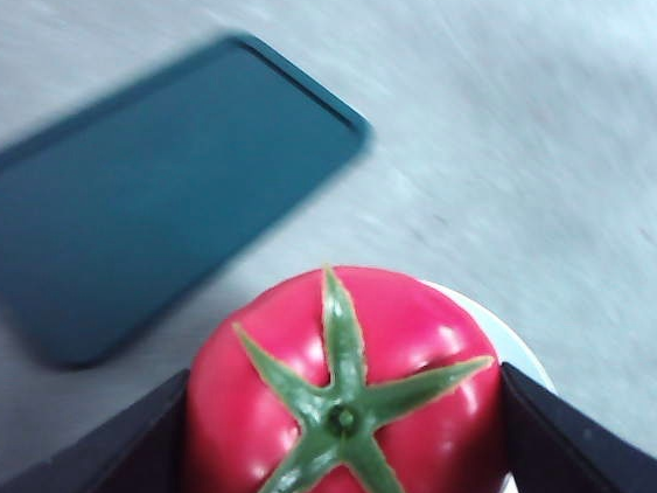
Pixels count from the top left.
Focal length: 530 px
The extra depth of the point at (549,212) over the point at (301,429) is 30.1 centimeters.
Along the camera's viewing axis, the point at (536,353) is 33.8 centimeters out.
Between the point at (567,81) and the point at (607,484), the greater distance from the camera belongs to the point at (567,81).
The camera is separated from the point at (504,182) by 41.6 centimeters.
